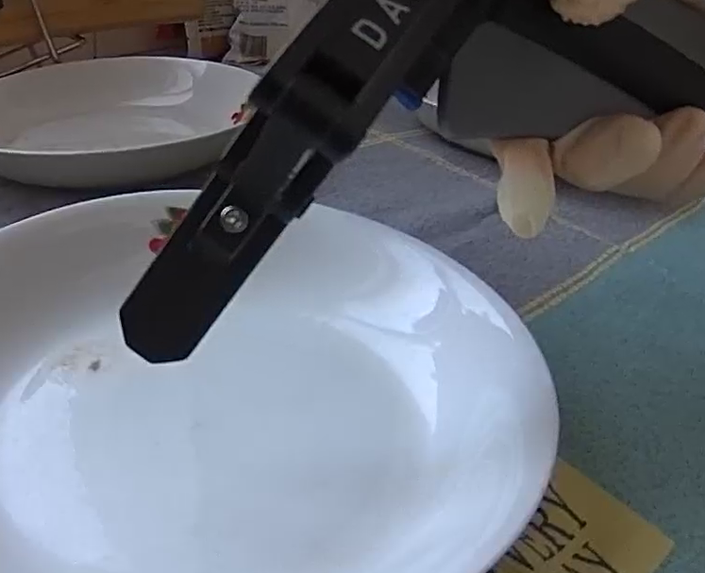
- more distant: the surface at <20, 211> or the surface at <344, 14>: The surface at <20, 211>.
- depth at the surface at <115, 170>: 0.292 meters.
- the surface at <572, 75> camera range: 0.186 meters.
